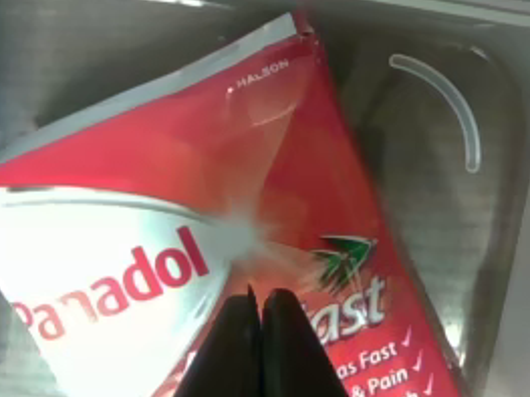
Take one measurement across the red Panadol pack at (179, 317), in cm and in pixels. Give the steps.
Real span ≈ 6.5 cm
Opposite edges: (54, 370), (385, 231)
Span in pixels = √((385 − 54)² + (370 − 231)²) = 359 px
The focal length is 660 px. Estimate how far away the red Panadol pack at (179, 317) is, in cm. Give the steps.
Distance from the camera = focal length × real span ÷ span in pixels = 660 × 6.5 ÷ 359 = 11.9 cm
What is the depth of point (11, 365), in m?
0.156
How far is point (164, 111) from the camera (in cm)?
11.3
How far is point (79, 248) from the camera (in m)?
0.114
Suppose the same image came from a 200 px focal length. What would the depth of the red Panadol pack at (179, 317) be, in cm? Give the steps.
Distance from the camera = focal length × real span ÷ span in pixels = 200 × 6.5 ÷ 359 = 3.6 cm
